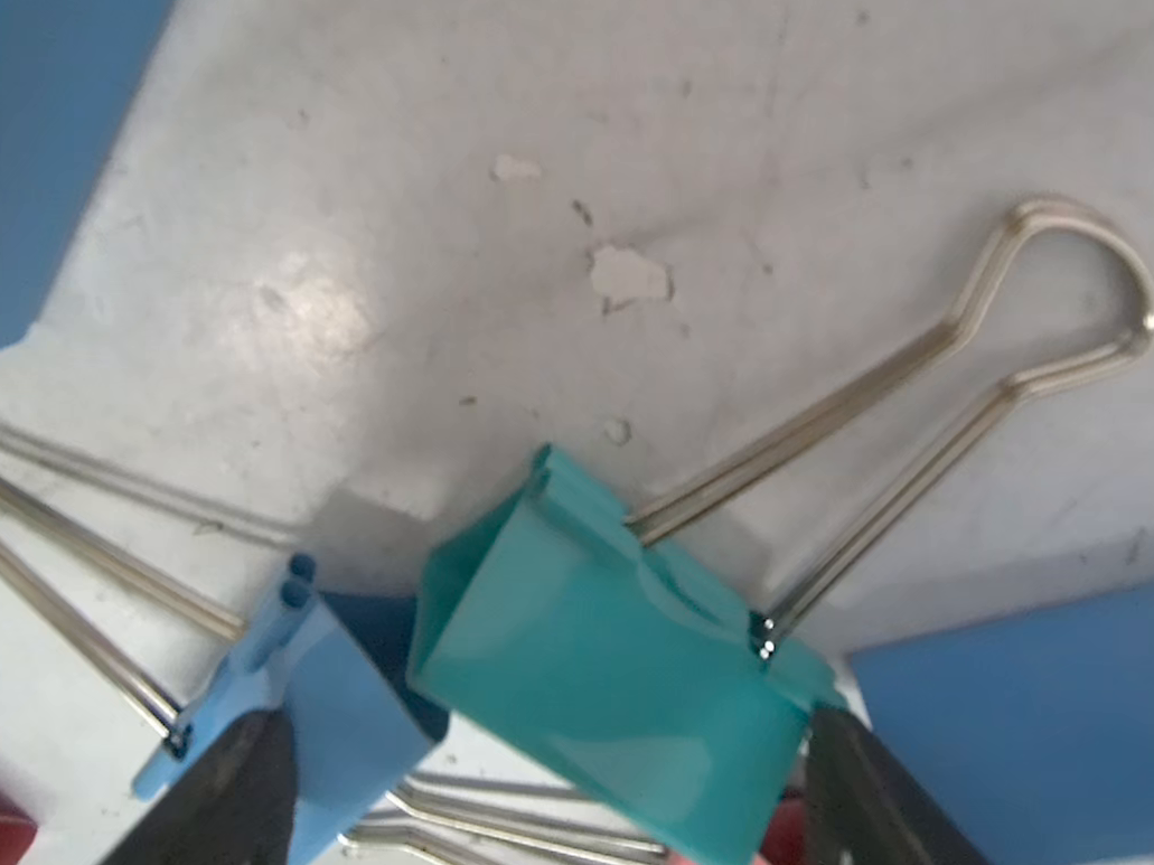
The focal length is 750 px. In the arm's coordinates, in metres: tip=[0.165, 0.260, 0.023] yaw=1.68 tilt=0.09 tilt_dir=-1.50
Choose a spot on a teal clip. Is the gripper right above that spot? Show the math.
Teal clip: at (607, 674)
Where the gripper would land: (561, 679)
Offset right in the picture ≈ 0.006 m
Offset up in the picture ≈ 0.015 m
Picture right, in the arm's axes = (cos(yaw), sin(yaw)) = (cos(1.68), sin(1.68)) = (-0.109, 0.994)
Picture up, in the arm's axes = (-sin(yaw), cos(yaw)) = (-0.994, -0.109)
Move = offset right · picture right + offset up · picture up = 0.006 · (-0.109, 0.994) + 0.015 · (-0.994, -0.109) = (-0.016, 0.004) m
Target = tip + move = (0.165, 0.260) + (-0.016, 0.004) = (0.149, 0.264) m
Length of the move = √((-0.016)² + 0.004²) = 0.016 m
Lined up (within 0.02 m)? 0.016 < 0.02, so yes
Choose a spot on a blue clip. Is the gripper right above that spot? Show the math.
Blue clip: at (338, 699)
Where the gripper would land: (561, 679)
Offset right in the picture ≈ -0.026 m
Offset up in the picture ≈ 0.012 m (as if seen from straight overhead; perspective puts the point's pixel below the landing spot)
Picture right, in the arm's axes = (cos(yaw), sin(yaw)) = (cos(1.68), sin(1.68)) = (-0.109, 0.994)
Picture up, in the arm's axes = (-sin(yaw), cos(yaw)) = (-0.994, -0.109)
Move = offset right · picture right + offset up · picture up = -0.026 · (-0.109, 0.994) + 0.012 · (-0.994, -0.109) = (-0.009, -0.027) m
Target = tip + move = (0.165, 0.260) + (-0.009, -0.027) = (0.156, 0.233) m
Length of the move = √((-0.009)² + (-0.027)²) = 0.028 m
Lined up (within 0.02 m)? 0.028 ≥ 0.02, so no
